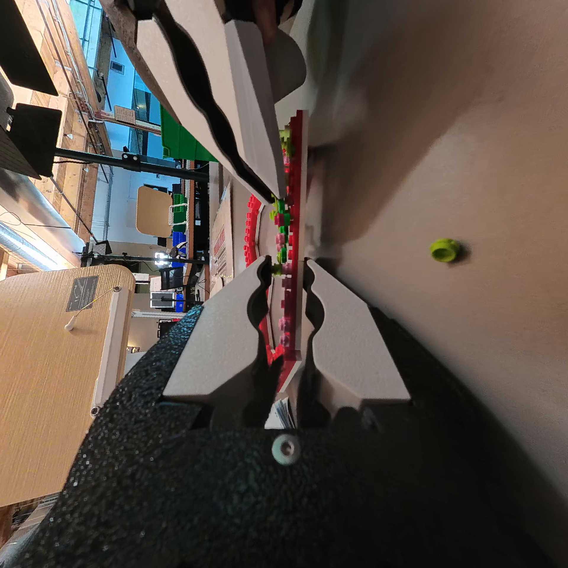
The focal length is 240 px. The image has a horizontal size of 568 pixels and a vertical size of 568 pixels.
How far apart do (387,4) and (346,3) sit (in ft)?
0.14

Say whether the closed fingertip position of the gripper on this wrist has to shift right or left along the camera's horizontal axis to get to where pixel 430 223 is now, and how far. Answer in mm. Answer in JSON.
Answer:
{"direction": "right", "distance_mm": 50}

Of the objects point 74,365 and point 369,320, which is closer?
point 369,320

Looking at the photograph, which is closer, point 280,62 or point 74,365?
point 280,62

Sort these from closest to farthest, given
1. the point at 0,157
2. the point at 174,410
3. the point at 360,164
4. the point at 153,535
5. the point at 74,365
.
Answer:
the point at 153,535, the point at 174,410, the point at 360,164, the point at 74,365, the point at 0,157

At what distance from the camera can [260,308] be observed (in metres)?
0.11

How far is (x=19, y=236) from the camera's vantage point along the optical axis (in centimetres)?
300.7

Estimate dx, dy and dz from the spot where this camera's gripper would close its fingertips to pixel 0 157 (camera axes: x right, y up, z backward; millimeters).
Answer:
(-490, 203, -260)

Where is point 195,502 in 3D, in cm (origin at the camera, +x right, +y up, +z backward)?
(-1.6, -3.9, -4.3)

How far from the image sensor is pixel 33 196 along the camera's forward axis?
120.52 inches

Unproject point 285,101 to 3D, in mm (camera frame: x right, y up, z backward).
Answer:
(1, 151, -197)

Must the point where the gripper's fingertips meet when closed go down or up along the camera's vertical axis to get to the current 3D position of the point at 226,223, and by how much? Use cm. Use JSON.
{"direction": "up", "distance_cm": 8.3}

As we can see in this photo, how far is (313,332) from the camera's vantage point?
0.486 ft

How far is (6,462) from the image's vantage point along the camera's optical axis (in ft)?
0.96

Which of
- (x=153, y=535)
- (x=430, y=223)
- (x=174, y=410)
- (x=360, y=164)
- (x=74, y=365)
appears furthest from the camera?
(x=74, y=365)

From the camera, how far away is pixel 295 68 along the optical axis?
12.1 cm

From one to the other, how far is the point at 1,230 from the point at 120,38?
4069mm

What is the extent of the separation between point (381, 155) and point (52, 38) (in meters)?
7.54

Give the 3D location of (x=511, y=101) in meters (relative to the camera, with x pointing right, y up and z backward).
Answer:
(0.060, 0.048, -0.063)

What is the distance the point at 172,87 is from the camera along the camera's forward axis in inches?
4.75

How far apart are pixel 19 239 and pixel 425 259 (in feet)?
14.79

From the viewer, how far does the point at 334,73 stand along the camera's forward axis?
0.14 metres

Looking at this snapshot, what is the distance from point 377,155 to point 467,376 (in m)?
0.09

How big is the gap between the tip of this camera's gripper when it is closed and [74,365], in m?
0.40

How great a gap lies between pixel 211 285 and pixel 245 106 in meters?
0.48

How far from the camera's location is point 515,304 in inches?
2.41

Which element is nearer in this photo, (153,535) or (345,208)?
(153,535)
